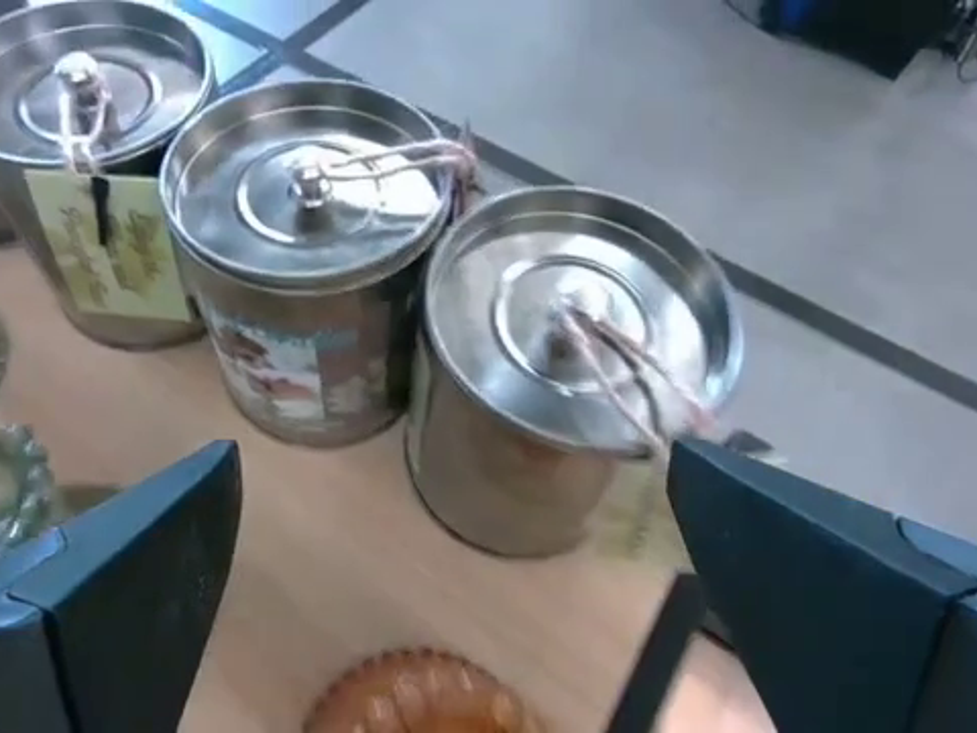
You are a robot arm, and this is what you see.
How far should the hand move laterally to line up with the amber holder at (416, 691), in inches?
Left 0.3 inches
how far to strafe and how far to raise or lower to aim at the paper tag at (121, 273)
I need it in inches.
Left 3.6 inches; up 0.5 inches
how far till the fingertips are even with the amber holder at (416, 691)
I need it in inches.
1.8 inches
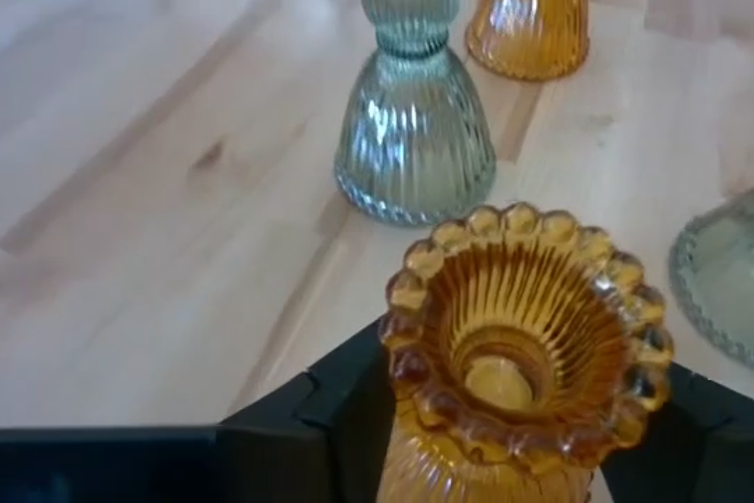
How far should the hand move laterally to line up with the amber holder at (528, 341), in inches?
Right 0.3 inches
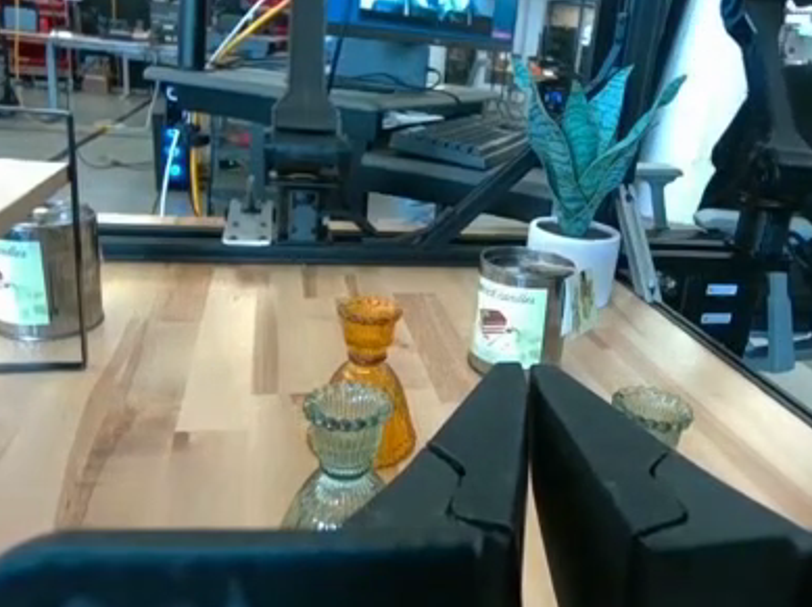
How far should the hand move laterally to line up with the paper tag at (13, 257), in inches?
Left 12.0 inches
